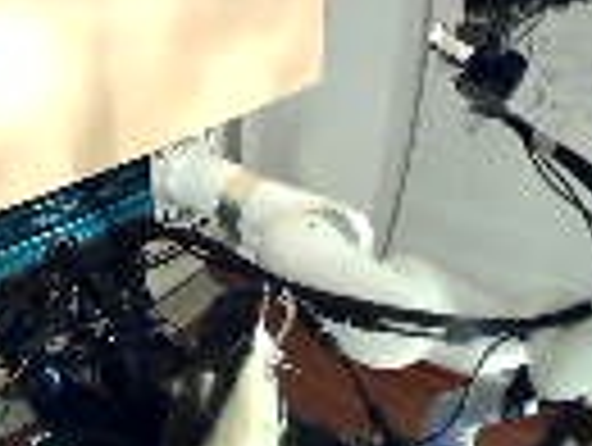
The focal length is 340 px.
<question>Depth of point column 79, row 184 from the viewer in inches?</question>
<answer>Approx. 16.5 inches</answer>
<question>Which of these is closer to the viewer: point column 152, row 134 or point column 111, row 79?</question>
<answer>Point column 111, row 79</answer>
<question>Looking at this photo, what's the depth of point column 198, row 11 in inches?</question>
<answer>Approx. 15.2 inches</answer>
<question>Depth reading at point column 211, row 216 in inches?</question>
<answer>Approx. 20.6 inches</answer>
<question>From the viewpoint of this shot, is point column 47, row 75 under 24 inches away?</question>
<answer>Yes</answer>
